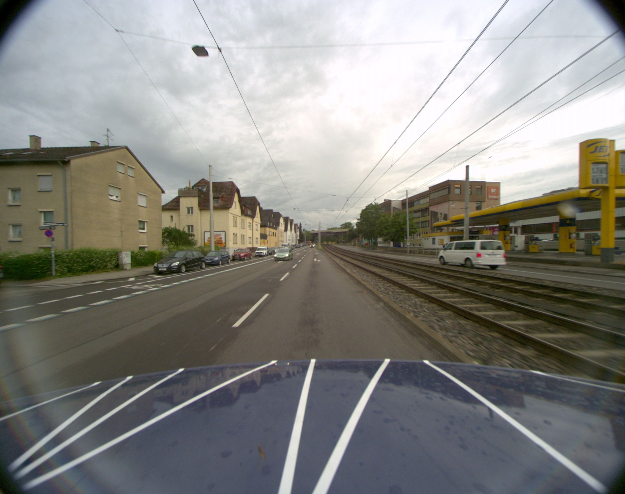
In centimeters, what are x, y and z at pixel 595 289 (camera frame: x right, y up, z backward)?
(1070, -150, -832)

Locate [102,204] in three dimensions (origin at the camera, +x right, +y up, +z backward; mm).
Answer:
(-17939, 3794, -18655)

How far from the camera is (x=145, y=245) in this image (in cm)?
2304

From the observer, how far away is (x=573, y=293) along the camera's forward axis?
7.28 metres

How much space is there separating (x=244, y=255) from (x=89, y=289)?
18.4 meters

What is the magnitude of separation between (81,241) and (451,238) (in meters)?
49.4

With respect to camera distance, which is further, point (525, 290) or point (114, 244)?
point (114, 244)

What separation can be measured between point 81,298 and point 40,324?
345 cm

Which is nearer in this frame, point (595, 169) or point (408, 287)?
point (408, 287)

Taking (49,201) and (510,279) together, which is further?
(49,201)

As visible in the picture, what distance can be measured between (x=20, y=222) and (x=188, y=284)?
17666 millimetres

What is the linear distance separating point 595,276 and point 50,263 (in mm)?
30898

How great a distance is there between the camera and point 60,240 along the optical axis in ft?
53.9

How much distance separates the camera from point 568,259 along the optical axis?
1784 centimetres

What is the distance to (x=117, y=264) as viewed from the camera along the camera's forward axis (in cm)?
1624

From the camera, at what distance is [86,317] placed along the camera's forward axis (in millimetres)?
5871

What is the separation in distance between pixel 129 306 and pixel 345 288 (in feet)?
23.9

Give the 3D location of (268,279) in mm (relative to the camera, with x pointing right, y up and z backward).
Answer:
(-2422, -1599, -11640)

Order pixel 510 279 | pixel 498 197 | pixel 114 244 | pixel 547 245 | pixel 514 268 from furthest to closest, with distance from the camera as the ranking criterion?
pixel 498 197, pixel 547 245, pixel 114 244, pixel 514 268, pixel 510 279

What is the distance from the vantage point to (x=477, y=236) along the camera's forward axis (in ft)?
126

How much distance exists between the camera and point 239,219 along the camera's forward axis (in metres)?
42.1

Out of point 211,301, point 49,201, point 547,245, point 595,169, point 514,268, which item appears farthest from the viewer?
point 547,245

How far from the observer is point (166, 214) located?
38.4 metres
